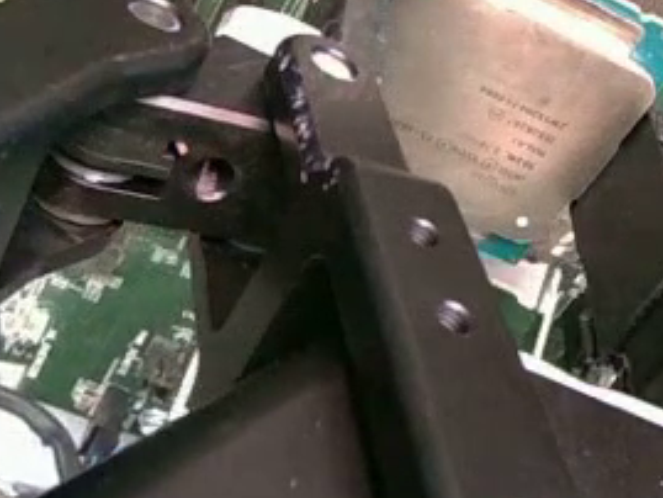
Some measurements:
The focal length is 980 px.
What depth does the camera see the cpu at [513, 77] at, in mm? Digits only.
138

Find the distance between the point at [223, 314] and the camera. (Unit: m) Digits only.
0.107

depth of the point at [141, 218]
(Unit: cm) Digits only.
10.5

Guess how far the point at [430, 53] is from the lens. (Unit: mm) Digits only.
137

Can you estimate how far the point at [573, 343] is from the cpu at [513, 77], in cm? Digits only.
8.7

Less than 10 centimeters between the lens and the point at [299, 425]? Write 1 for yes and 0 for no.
1

